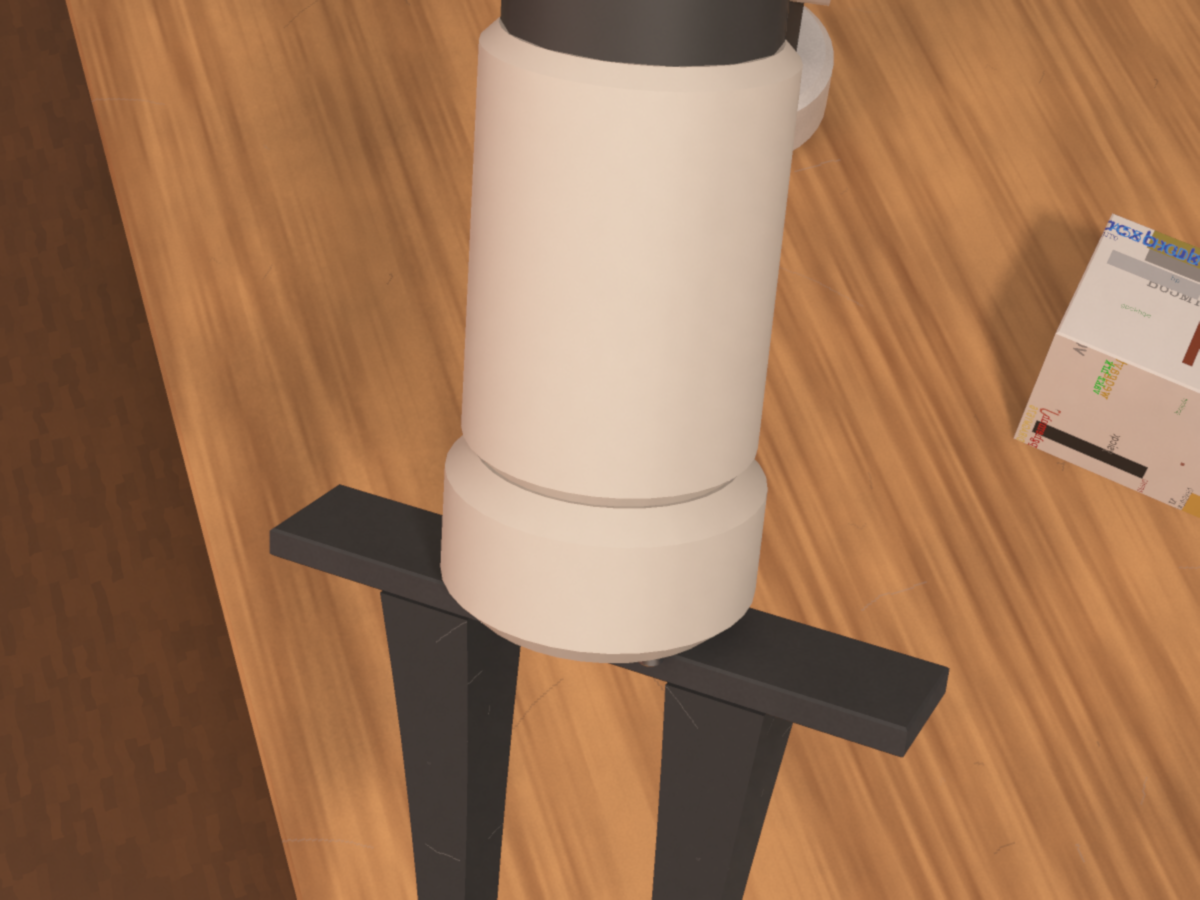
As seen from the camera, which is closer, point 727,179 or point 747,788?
point 727,179

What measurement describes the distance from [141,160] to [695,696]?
0.577m

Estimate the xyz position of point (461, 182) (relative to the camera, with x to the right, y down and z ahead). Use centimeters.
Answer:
(-6.0, -11.6, 84.6)

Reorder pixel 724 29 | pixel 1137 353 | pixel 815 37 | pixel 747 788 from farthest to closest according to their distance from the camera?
1. pixel 815 37
2. pixel 1137 353
3. pixel 747 788
4. pixel 724 29

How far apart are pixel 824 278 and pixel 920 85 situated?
0.117 meters

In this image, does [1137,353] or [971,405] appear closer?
[1137,353]

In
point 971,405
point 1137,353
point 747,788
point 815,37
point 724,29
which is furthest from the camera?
point 815,37

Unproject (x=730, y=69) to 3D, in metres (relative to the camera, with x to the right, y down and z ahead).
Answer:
(0.020, -0.058, 0.297)

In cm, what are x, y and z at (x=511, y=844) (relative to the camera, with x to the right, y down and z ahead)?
(-3.2, 14.1, 69.8)

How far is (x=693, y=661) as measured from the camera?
1.113 ft

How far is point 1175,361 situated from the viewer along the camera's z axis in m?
0.713

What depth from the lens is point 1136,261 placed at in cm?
73.6

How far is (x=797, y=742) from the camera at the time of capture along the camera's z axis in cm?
72.0

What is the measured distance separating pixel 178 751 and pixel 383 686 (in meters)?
0.916

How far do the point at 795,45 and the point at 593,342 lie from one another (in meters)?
0.546

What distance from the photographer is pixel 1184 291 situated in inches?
28.71

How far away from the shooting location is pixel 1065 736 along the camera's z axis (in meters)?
0.723

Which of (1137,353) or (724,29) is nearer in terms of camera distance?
(724,29)

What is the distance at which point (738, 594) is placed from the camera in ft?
1.117

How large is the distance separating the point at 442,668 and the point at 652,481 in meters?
0.070

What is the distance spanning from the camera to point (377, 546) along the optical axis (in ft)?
1.209

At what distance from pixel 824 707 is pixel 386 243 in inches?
20.92

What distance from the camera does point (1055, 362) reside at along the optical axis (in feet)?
2.406
